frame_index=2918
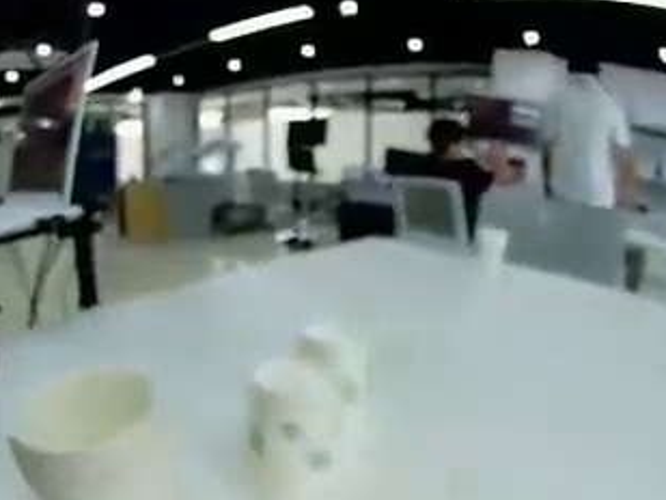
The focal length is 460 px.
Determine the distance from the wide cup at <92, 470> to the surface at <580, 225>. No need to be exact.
roughly 136 cm
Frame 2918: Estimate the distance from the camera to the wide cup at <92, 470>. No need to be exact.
roughly 15 cm
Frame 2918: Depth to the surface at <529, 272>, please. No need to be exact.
roughly 102 cm
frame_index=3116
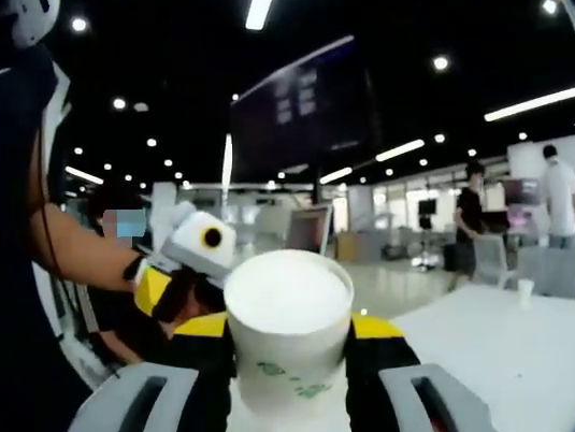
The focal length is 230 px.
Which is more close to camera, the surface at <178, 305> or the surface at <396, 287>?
the surface at <178, 305>
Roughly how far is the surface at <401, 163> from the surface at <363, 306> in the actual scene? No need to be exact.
roughly 395 cm
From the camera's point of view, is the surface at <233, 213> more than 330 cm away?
yes
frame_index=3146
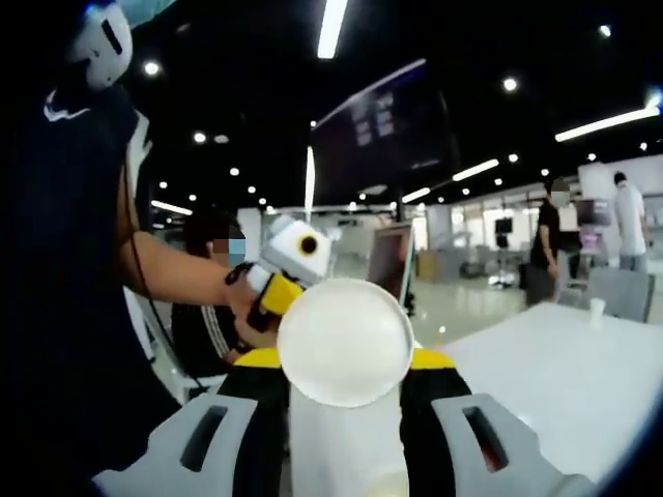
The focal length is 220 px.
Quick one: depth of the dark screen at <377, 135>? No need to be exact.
roughly 59 cm
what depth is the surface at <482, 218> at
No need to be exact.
roughly 450 cm
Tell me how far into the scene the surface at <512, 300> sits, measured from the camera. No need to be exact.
roughly 296 cm
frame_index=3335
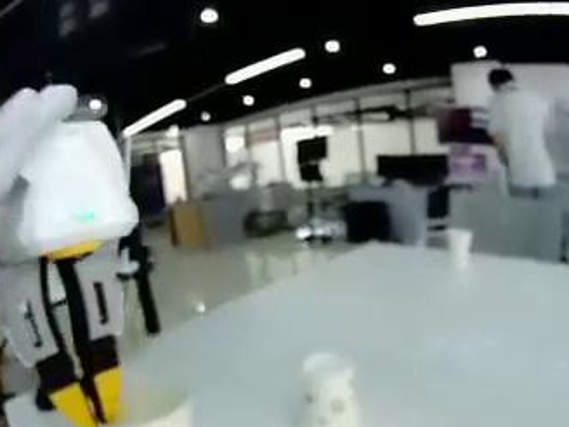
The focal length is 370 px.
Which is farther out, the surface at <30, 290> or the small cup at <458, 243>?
the small cup at <458, 243>
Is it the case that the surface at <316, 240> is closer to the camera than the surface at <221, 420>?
no
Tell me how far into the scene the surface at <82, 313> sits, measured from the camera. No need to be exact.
roughly 19 cm
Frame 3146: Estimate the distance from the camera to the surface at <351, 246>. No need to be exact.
roughly 554 cm
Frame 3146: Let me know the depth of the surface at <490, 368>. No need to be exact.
roughly 42 cm
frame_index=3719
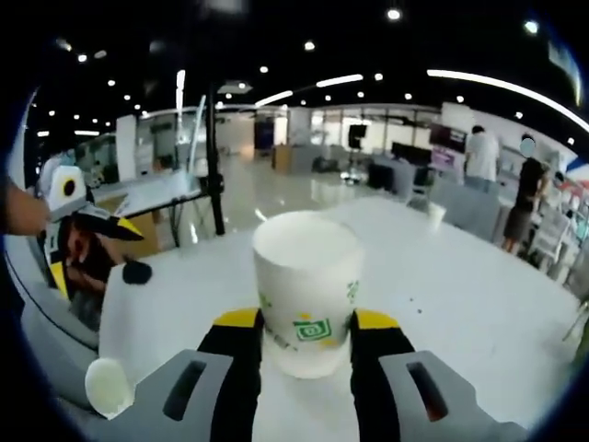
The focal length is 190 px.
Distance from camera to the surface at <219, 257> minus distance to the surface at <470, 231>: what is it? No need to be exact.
roughly -31 cm
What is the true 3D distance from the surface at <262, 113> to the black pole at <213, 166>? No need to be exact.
roughly 547 cm
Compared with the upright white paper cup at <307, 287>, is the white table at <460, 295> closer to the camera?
no
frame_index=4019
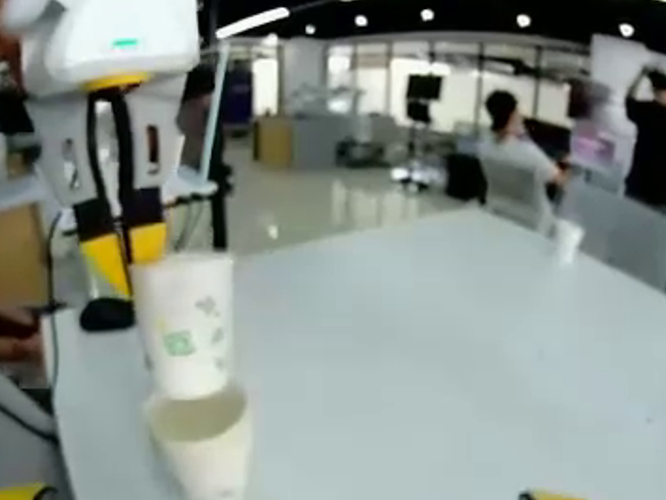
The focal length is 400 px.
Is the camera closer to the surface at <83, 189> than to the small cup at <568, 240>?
yes
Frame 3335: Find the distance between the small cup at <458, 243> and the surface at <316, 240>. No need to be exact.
roughly 413 cm
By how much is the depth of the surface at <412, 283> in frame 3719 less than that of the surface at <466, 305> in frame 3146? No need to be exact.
282 cm
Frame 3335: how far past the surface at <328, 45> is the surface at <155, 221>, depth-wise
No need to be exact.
roughly 158 cm
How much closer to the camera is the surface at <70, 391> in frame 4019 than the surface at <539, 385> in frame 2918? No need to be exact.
7 cm
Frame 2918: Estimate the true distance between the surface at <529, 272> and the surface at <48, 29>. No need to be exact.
roughly 498 cm
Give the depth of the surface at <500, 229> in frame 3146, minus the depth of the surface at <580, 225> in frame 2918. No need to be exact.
245 cm
